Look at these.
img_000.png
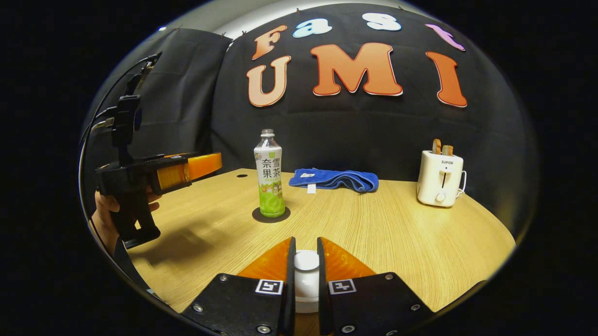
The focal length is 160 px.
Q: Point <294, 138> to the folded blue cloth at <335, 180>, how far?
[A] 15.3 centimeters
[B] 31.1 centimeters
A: [B] 31.1 centimeters
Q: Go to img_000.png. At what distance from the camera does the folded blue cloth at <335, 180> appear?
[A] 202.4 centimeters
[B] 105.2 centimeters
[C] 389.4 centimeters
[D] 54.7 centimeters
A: [D] 54.7 centimeters
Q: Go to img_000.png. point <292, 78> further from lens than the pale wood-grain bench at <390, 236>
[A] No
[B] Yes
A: [B] Yes
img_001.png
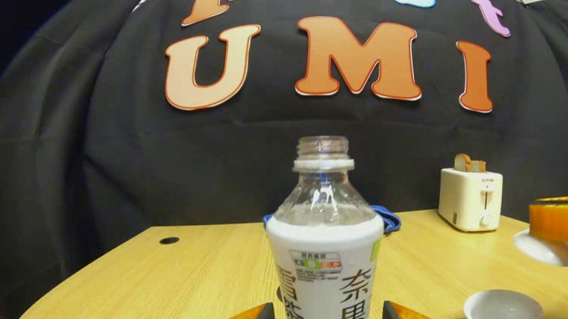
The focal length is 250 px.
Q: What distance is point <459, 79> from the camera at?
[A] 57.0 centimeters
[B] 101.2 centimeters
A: [A] 57.0 centimeters
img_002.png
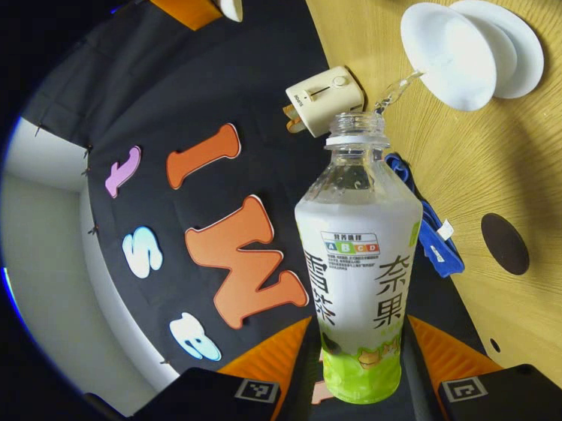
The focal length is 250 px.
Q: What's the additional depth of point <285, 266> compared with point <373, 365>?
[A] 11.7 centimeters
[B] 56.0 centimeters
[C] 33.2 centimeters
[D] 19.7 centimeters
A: [B] 56.0 centimeters
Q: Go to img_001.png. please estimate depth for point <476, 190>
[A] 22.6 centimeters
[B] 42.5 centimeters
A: [B] 42.5 centimeters
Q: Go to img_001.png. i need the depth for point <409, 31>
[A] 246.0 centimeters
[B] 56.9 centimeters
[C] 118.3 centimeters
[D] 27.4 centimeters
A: [B] 56.9 centimeters
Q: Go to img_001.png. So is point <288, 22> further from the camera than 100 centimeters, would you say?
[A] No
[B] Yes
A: [A] No
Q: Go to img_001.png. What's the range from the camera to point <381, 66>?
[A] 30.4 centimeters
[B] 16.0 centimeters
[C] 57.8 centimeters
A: [C] 57.8 centimeters
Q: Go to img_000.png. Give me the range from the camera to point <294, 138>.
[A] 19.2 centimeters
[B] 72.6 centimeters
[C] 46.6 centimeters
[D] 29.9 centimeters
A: [B] 72.6 centimeters
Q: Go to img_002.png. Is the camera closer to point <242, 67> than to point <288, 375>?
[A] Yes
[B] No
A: [B] No
